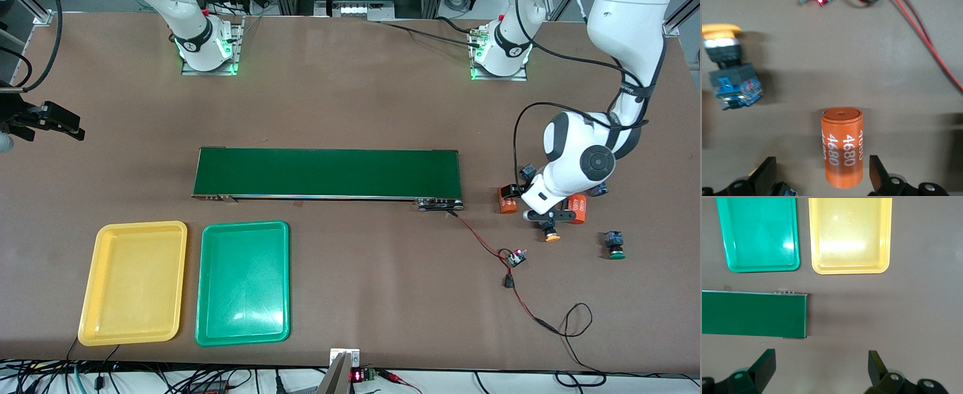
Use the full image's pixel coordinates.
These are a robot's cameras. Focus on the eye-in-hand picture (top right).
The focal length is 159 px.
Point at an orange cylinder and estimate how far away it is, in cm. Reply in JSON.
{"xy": [842, 150], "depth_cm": 15.6}
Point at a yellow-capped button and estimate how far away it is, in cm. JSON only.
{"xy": [728, 65], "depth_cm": 15.2}
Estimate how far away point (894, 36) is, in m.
0.172
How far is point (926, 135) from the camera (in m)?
0.201
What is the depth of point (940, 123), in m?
0.197
